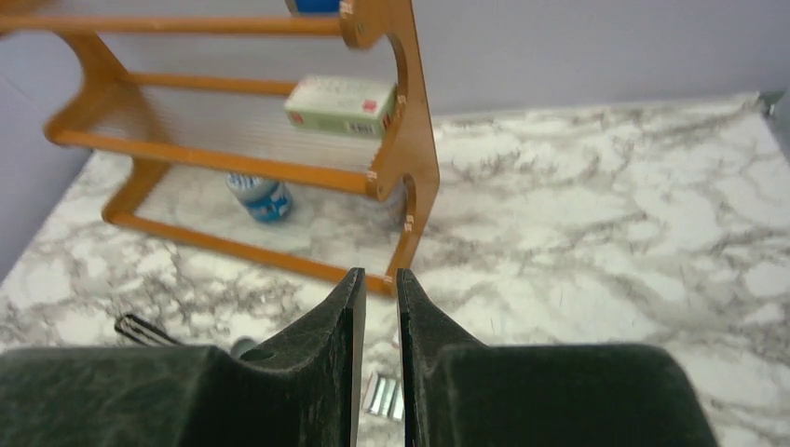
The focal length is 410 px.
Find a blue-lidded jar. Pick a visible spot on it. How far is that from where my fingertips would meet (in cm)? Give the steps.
Where the fingertips would meet: at (383, 277), depth ≈ 14.9 cm
Blue-lidded jar: at (262, 195), depth ≈ 52.5 cm
Ahead = object depth - fingertip depth = 52.5 - 14.9 = 37.6 cm
Right of the fingertips ≈ -17.0 cm
Down from the fingertips ≈ -5.8 cm
Total distance = sqrt(ahead^2 + right^2 + down^2) = sqrt(37.6^2 + (-17.0)^2 + (-5.8)^2) = 41.7 cm
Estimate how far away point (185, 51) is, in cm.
59.1
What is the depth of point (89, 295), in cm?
57.7
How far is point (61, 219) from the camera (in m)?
0.686
